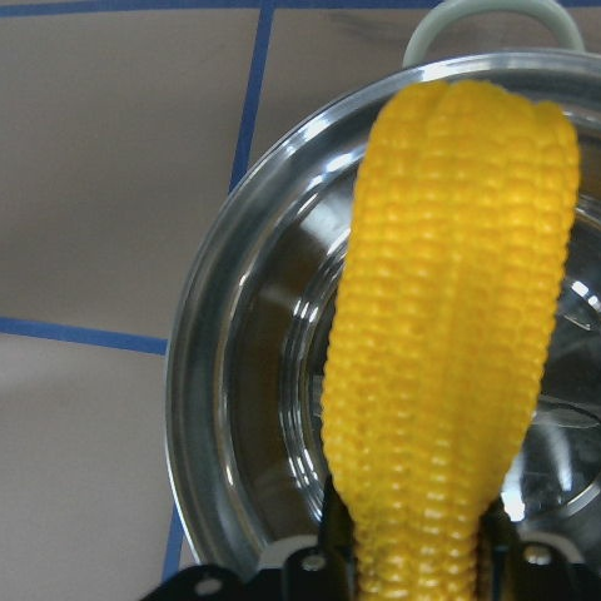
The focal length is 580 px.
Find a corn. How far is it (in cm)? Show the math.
Position in the image: (467, 182)
Edge pixels: (333, 325), (543, 360)
Size in the image = √((543 − 333)² + (360 − 325)²) = 213 px
Physical size ≈ 4.5 cm
Depth = focal length × physical size ÷ size in the image = 580 × 4.5 ÷ 213 = 12.3 cm
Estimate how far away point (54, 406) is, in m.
0.367
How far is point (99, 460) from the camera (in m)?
0.355
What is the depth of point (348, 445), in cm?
12.3
